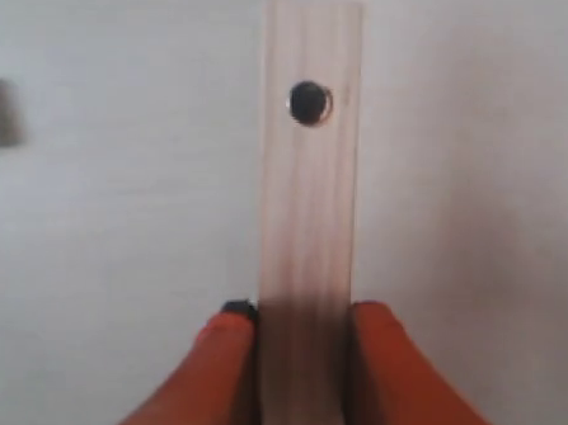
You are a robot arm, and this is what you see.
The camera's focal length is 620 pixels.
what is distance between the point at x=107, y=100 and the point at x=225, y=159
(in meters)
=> Roughly 0.032 meters
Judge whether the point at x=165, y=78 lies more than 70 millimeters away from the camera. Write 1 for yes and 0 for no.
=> 1
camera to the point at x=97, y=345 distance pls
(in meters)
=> Roughly 0.169 meters
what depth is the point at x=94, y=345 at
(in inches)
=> Roughly 6.7 inches
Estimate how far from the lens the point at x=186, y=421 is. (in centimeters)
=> Roughly 7.4 centimeters
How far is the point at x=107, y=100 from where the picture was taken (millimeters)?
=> Roughly 156 millimeters
